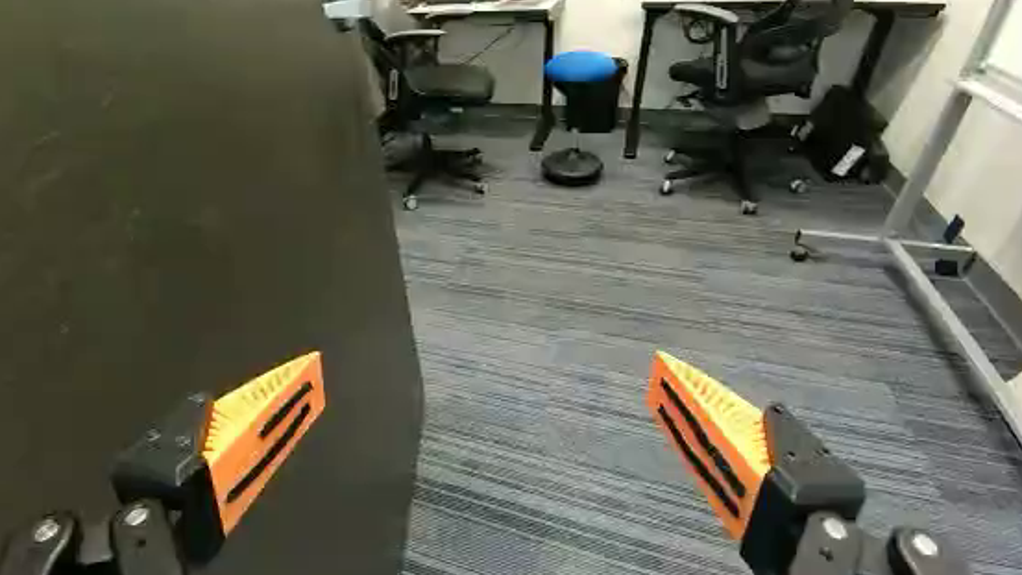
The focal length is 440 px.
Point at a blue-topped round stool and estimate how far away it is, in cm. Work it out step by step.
Position in the image: (586, 76)
Endpoints: (562, 183), (589, 51)
Span in the image = sqrt((589 - 562)^2 + (183 - 51)^2) = 135 px
Physical span: about 60.1 cm
Depth = focal length * physical span / span in the image = 440 * 60.1 / 135 = 195.9 cm
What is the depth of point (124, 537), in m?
0.099
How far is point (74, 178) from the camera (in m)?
0.224
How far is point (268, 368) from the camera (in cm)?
41.1
